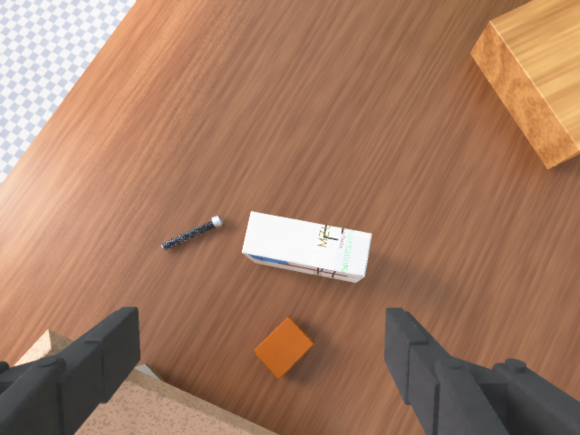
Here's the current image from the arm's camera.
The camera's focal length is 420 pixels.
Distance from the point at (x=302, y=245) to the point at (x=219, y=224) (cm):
7.7
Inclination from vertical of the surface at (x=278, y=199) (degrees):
90
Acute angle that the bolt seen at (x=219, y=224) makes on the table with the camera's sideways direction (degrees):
25
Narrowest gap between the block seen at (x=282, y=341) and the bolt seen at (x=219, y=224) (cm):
7.6
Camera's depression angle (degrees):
77
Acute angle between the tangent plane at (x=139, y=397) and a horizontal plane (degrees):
49
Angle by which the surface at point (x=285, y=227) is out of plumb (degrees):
90
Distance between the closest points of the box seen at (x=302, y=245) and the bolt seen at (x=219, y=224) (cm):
2.7
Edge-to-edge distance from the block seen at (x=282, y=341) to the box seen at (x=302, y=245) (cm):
3.0
